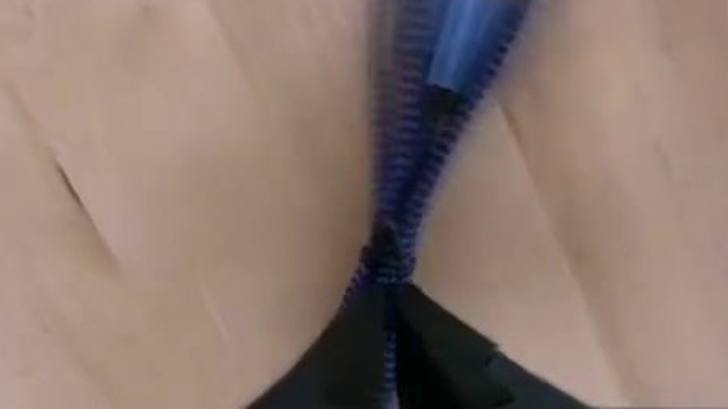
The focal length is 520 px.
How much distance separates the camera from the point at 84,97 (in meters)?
0.11

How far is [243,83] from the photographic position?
0.11m

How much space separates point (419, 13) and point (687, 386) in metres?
0.10

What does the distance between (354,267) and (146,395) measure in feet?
0.19

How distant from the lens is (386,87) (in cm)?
10.8

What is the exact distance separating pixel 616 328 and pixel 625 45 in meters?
0.06

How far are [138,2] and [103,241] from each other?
0.172ft

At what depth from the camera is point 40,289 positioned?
115 millimetres

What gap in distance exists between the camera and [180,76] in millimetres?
107

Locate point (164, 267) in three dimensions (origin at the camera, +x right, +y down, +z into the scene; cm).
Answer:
(-4.5, 1.4, 11.4)

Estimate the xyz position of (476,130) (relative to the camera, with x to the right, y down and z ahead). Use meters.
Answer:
(0.023, -0.015, 0.109)

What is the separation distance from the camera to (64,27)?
106 millimetres

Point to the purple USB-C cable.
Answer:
[449, 22]

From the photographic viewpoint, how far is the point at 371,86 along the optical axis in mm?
108

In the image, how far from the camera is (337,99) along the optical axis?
10.8 cm
